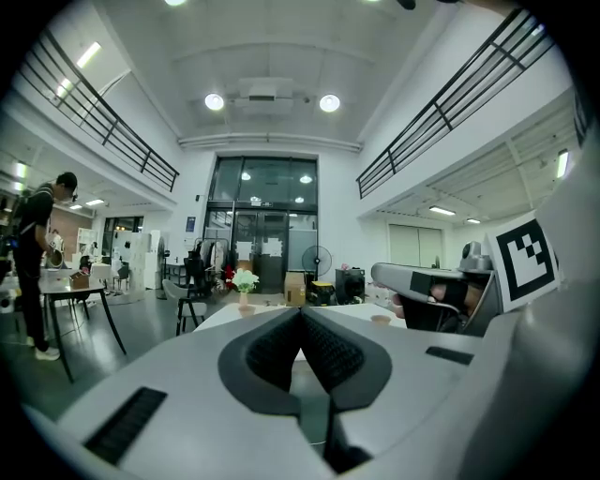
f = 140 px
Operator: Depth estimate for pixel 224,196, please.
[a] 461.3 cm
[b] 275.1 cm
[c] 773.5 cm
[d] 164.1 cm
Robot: [a] 461.3 cm
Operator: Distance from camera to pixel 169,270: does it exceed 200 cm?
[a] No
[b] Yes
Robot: [b] Yes
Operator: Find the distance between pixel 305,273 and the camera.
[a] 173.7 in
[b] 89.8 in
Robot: [a] 173.7 in
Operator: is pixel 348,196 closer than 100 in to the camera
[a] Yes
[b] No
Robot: [b] No
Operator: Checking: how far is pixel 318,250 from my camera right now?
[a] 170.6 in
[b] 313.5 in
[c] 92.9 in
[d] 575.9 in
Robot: [a] 170.6 in
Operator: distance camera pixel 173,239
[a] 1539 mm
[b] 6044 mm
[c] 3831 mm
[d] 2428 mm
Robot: [c] 3831 mm
